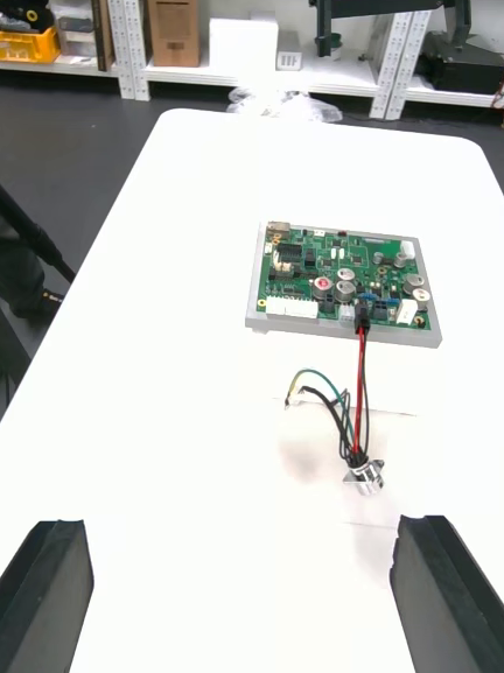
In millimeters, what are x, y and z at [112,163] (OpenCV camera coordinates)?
(-666, -828, 2163)

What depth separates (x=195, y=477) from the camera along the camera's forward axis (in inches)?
19.74

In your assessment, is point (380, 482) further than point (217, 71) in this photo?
No

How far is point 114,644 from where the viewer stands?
400mm

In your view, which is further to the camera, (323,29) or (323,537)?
(323,537)

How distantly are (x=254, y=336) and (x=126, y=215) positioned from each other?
1.423ft

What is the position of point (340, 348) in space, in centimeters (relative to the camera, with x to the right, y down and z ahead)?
(9.2, 1.2, 47.8)

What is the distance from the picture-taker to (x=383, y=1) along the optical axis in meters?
0.361

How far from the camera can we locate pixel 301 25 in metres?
2.583

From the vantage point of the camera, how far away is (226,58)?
2.377 meters

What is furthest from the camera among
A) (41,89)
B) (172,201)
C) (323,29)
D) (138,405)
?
(41,89)

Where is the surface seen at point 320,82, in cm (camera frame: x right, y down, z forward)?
(37.3, -139.3, 245.4)

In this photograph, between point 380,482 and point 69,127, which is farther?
point 69,127

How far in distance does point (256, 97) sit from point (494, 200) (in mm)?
1853

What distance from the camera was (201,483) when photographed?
49.7 cm

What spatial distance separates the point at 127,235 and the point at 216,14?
2.448m

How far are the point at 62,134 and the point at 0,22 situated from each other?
70.8 centimetres

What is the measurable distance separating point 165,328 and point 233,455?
0.688ft

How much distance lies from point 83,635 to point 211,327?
0.375 m

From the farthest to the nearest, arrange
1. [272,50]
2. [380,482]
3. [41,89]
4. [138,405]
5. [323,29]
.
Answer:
[41,89] → [272,50] → [138,405] → [380,482] → [323,29]

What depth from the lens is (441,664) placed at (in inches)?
3.27

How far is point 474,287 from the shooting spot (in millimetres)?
727

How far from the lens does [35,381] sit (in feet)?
1.856
